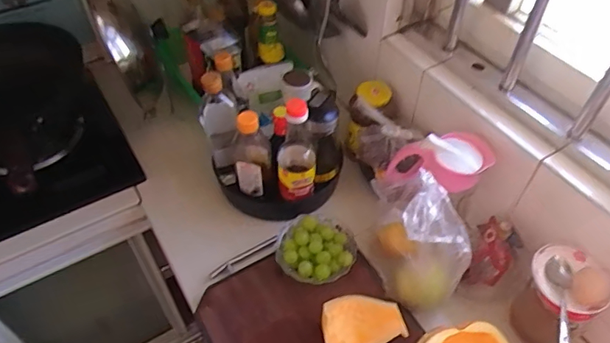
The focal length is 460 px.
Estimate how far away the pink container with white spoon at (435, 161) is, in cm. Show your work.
Edge pixels: (396, 152), (489, 167)
Physical size across the view ≈ 15.7 cm
Size in the image = sqrt((489 - 396)^2 + (167 - 152)^2) = 94 px
Distance from the camera = focal length * physical size / size in the image = 460 * 15.7 / 94 = 76.8 cm
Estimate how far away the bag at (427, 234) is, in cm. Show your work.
Edge pixels: (421, 169), (421, 309)
Physical size across the view ≈ 21.7 cm
Size in the image = 309 - 169 = 140 px
Distance from the camera = focal length * physical size / size in the image = 460 * 21.7 / 140 = 71.3 cm
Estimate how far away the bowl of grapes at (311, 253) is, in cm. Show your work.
Edge pixels: (276, 249), (357, 249)
Physical size across the view ≈ 13.8 cm
Size in the image = 357 - 276 = 81 px
Distance from the camera = focal length * physical size / size in the image = 460 * 13.8 / 81 = 78.4 cm
